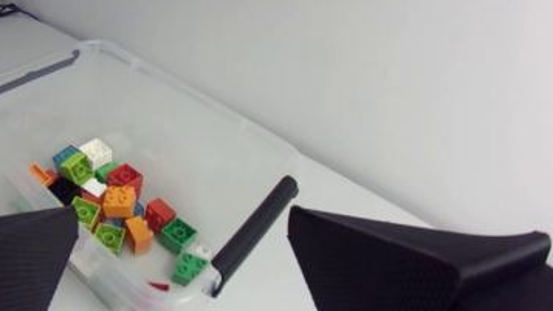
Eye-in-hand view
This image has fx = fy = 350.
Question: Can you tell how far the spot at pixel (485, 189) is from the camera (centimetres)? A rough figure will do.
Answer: 53 cm.

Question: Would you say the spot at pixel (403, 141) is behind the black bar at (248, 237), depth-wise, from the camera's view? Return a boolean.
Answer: True

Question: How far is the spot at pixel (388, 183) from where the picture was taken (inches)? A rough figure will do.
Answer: 24 in.

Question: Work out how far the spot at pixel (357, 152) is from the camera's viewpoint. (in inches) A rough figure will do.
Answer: 23 in.

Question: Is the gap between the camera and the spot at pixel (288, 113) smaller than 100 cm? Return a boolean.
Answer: True

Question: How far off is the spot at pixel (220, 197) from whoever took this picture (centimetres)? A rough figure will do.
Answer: 36 cm.

